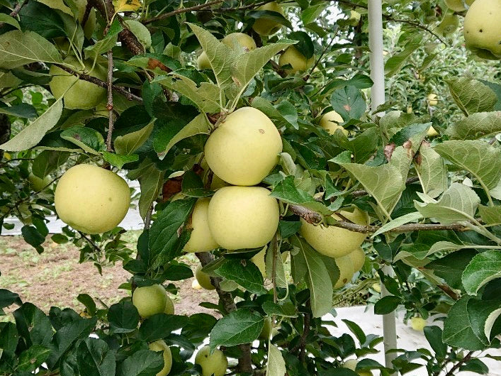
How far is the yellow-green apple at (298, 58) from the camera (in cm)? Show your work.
Edges: (282, 52), (308, 69)
Real size ≈ 10.1 cm
Size in pixels = √((308 − 282)² + (69 − 52)²) = 31 px
Focal length ≈ 540 px
Distance from the camera = focal length × real size ÷ size in pixels = 540 × 10.1 ÷ 31 = 175.9 cm
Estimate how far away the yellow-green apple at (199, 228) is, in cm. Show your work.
Edges: (198, 199), (208, 251)
Real size ≈ 9.2 cm
Size in pixels = √((208 − 198)² + (251 − 199)²) = 53 px
Distance from the camera = focal length × real size ÷ size in pixels = 540 × 9.2 ÷ 53 = 93.7 cm
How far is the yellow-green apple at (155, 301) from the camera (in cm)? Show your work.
Edges: (133, 304), (170, 298)
Real size ≈ 10.8 cm
Size in pixels = √((170 − 133)² + (304 − 298)²) = 37 px
Distance from the camera = focal length × real size ÷ size in pixels = 540 × 10.8 ÷ 37 = 157.6 cm
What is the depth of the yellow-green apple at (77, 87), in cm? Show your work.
Edges: (50, 79), (106, 79)
Real size ≈ 10.6 cm
Size in pixels = 106 − 50 = 56 px
Distance from the camera = focal length × real size ÷ size in pixels = 540 × 10.6 ÷ 56 = 102.2 cm
